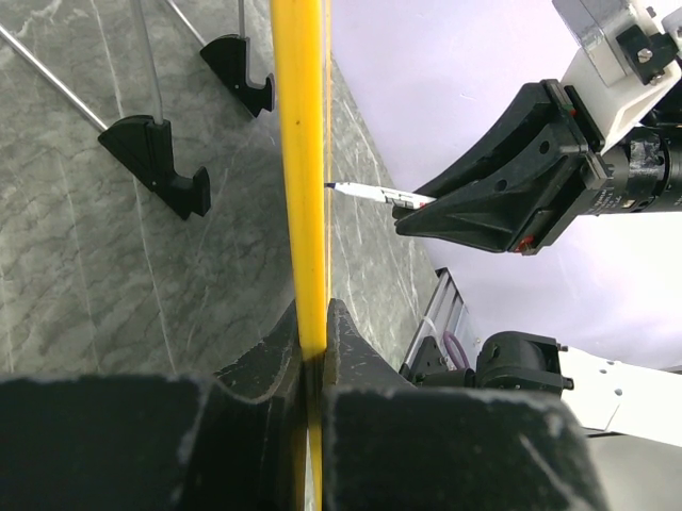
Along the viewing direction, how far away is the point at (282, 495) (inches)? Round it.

Depth: 3 inches.

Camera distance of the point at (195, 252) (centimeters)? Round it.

28 centimeters, roughly.

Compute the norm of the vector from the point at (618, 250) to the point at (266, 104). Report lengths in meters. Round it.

Estimated: 0.54 meters.

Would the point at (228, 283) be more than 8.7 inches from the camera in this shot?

yes

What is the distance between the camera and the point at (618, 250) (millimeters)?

Close to 599 millimeters.

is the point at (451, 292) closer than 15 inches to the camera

no

